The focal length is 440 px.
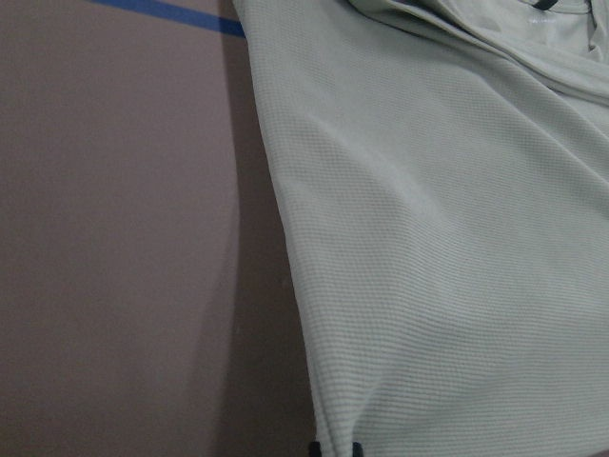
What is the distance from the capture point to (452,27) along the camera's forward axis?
28.0 centimetres

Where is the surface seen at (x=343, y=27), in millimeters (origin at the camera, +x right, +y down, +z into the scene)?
(23, -121, 262)

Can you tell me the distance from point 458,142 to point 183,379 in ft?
0.664

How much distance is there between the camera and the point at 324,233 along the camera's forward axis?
0.604 ft

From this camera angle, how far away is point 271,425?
0.174 metres

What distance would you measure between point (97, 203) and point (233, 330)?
75 mm

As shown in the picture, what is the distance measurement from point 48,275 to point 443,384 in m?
0.162

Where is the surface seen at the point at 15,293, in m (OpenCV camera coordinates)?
(-0.101, 0.022, 0.155)

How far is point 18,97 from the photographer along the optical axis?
0.178 m

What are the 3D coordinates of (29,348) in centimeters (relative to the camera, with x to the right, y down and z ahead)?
(-9.4, 4.0, 15.1)

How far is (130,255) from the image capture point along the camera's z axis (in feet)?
0.573

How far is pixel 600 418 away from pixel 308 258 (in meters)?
0.184

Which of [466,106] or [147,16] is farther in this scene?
[466,106]

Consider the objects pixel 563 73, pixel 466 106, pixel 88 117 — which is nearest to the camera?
pixel 88 117

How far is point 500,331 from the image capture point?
215 millimetres

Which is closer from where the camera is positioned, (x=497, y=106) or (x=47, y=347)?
(x=47, y=347)

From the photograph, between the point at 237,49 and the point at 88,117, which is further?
the point at 237,49

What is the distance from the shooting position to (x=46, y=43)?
0.623 ft

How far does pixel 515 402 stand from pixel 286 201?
0.144 meters

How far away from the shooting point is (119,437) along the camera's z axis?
0.501 ft

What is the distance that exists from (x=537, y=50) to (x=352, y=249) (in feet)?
0.883

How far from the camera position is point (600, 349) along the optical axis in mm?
249

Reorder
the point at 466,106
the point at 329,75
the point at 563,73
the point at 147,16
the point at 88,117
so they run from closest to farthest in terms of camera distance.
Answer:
the point at 88,117, the point at 147,16, the point at 329,75, the point at 466,106, the point at 563,73
